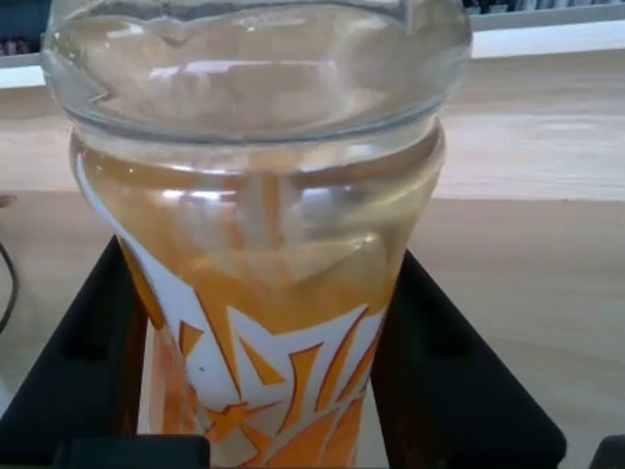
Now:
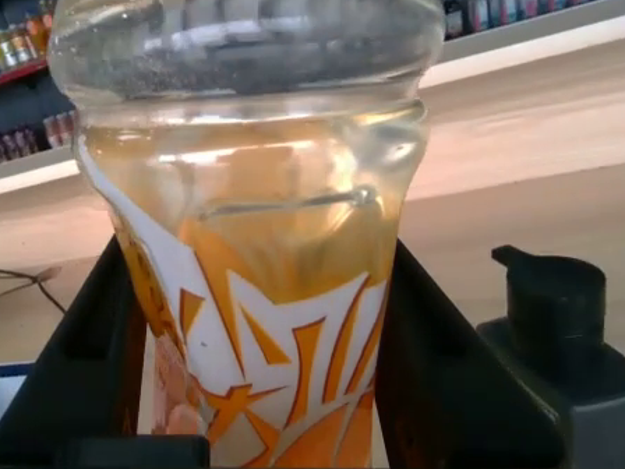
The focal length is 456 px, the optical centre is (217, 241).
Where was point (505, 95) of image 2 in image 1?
[588, 92]
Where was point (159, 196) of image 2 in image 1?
moved
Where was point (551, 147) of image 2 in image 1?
[622, 167]
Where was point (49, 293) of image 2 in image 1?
out of view
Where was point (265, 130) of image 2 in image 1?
moved
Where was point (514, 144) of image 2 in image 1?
[578, 155]
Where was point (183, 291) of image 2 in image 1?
moved
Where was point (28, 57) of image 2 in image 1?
out of view
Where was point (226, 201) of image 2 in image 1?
moved
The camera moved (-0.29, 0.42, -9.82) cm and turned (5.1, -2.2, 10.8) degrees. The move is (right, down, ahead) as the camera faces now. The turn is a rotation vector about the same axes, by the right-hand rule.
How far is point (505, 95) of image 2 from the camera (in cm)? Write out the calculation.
In image 1: (588, 92)
Lens distortion: small
With the camera's turn undone = (588, 92) rotated by (-5.1, 2.2, -10.8) degrees = (574, 64)
Shift in x = 574 - 505 = 69 px
Pixels from centre = 574 - 217 = 357 px
Depth = (focal length * move right - pixels from centre * move ahead) / shift = (456 * (-0.29) - 357 * (-9.82)) / 69 = (-132.24 - (-3505.74)) / 69 = 3373.5 / 69 = 48.9 cm
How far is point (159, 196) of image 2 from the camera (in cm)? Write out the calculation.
In image 1: it moved, so can't triangulate
Depth by eye ~ 7.4 cm
